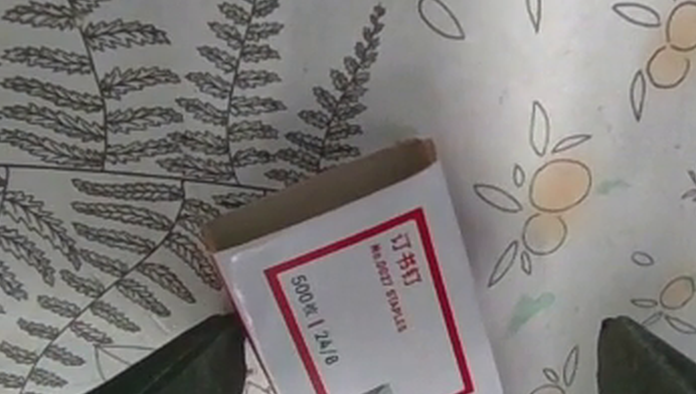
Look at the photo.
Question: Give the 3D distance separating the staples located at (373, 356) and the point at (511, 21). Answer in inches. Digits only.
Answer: 2.4

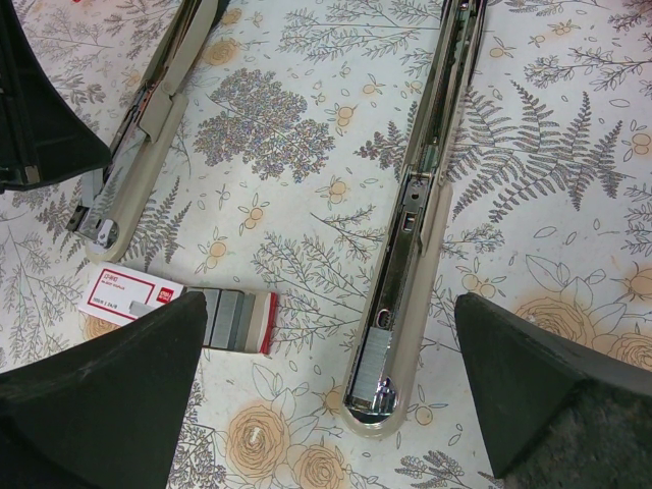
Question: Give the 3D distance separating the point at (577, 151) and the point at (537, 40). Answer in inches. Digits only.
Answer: 3.4

